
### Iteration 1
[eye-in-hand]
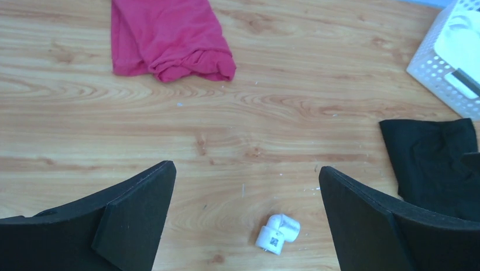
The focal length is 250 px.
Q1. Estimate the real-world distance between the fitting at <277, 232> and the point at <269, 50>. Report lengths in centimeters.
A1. roughly 34 cm

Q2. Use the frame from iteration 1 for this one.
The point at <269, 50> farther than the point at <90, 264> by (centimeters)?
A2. Just about 43 cm.


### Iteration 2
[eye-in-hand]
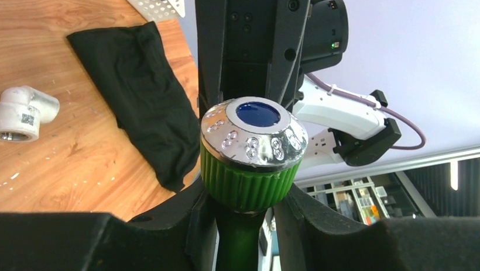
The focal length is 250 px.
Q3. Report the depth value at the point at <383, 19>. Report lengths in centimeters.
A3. The point at <383, 19> sits about 69 cm away.

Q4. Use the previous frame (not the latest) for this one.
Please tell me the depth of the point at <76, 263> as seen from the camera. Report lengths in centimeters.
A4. Around 7 cm.

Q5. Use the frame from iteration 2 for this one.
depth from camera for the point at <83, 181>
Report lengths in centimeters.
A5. I'd estimate 33 cm.

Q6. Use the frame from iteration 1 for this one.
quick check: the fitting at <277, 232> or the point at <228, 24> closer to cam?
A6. The fitting at <277, 232> sits closer.

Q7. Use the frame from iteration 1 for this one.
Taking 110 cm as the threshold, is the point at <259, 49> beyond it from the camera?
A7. no

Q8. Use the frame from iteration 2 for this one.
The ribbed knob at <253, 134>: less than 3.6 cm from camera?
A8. no

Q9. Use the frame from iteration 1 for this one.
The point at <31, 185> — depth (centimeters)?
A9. Depth: 34 cm.

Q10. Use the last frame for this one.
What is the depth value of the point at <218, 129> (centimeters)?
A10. It's 9 cm away.

